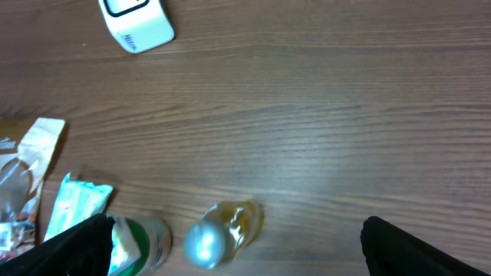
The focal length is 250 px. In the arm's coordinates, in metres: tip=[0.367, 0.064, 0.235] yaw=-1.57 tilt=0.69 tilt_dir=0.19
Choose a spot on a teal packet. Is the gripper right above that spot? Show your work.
Teal packet: pixel (82, 198)
Where the gripper would land: (272, 208)
Error right in the image ≈ -0.263 m
Error up in the image ≈ 0.010 m
Image right, in the arm's axes = (cos(yaw), sin(yaw)) = (cos(-1.57), sin(-1.57)) = (0.001, -1.000)
Image up, in the arm's axes = (-sin(yaw), cos(yaw)) = (1.000, 0.001)
Move = error right × image right + error up × image up = -0.263 × (0.001, -1.000) + 0.010 × (1.000, 0.001) = (0.010, 0.263) m
Goal = tip + move = (0.367, 0.064) + (0.010, 0.263) = (0.377, 0.327) m
Length of the move = √(0.010² + 0.263²) = 0.263 m
Lined up (within 0.02 m)? 0.263 ≥ 0.02, so no
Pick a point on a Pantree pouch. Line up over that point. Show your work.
Pantree pouch: pixel (29, 136)
Where the gripper would land: (272, 208)
Error right in the image ≈ -0.368 m
Error up in the image ≈ 0.101 m
Image right, in the arm's axes = (cos(yaw), sin(yaw)) = (cos(-1.57), sin(-1.57)) = (0.001, -1.000)
Image up, in the arm's axes = (-sin(yaw), cos(yaw)) = (1.000, 0.001)
Move = error right × image right + error up × image up = -0.368 × (0.001, -1.000) + 0.101 × (1.000, 0.001) = (0.101, 0.368) m
Goal = tip + move = (0.367, 0.064) + (0.101, 0.368) = (0.468, 0.432) m
Length of the move = √(0.101² + 0.368²) = 0.382 m
Already lined up (within 0.02 m)? 0.382 ≥ 0.02, so no
